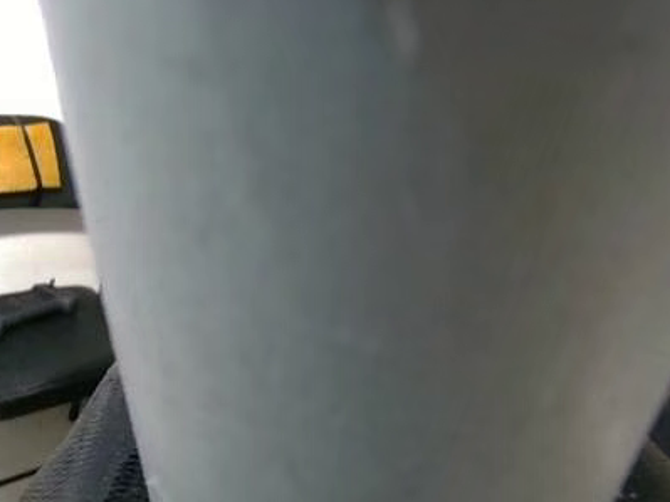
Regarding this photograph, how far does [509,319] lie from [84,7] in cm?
3.9

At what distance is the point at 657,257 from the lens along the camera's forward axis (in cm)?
5.3

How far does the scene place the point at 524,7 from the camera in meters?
0.044

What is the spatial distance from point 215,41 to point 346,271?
0.061ft

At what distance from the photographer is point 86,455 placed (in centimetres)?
6.3

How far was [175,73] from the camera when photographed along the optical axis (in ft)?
0.153

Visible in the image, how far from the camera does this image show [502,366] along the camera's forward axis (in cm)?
5.3

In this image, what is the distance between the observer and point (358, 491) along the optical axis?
0.058 meters

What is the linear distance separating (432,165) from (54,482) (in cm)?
4.6

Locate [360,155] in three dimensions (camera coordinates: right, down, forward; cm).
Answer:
(0.2, -0.7, 4.7)

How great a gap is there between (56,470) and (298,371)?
0.028 meters

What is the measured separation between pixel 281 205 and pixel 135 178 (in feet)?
0.041

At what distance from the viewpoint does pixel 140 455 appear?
6.2 cm

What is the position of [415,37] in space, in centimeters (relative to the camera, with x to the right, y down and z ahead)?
(0.5, -1.4, 4.4)

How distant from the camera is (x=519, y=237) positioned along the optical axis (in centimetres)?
4.9

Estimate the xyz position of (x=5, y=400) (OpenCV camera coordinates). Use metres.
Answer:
(-0.476, 0.216, 0.935)

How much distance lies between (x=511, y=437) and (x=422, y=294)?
0.016 meters

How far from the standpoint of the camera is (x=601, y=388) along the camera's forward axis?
5.7 cm
